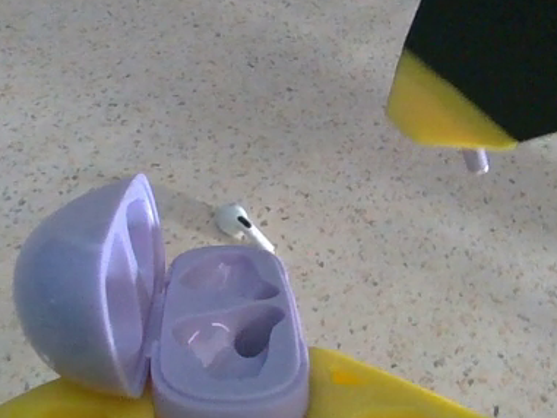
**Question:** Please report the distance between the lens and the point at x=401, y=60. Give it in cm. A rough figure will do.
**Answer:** Close to 14 cm.

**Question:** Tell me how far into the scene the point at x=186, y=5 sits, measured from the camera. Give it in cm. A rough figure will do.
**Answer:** Maybe 40 cm.

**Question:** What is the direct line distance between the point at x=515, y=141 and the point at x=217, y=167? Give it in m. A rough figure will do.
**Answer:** About 0.19 m apart.

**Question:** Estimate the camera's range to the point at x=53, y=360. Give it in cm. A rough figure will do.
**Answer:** It's about 7 cm away.

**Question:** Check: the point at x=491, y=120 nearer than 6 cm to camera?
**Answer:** No

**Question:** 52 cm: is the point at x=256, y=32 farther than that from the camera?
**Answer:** No

